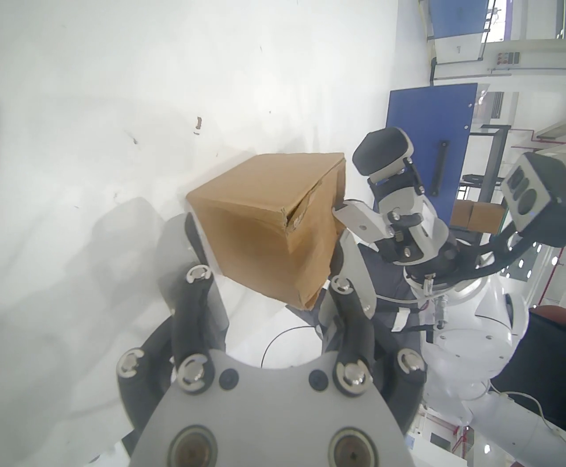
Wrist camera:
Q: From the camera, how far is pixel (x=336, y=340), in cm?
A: That's 7.7 centimeters.
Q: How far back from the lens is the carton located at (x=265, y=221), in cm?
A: Around 11.0 centimeters.
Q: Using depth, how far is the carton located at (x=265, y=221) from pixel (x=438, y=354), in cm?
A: My estimate is 32.1 centimeters.
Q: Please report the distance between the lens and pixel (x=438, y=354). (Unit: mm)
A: Approximately 268 millimeters.
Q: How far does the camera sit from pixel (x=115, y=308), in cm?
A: Close to 12.1 centimeters.
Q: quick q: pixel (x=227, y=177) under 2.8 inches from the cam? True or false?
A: False.
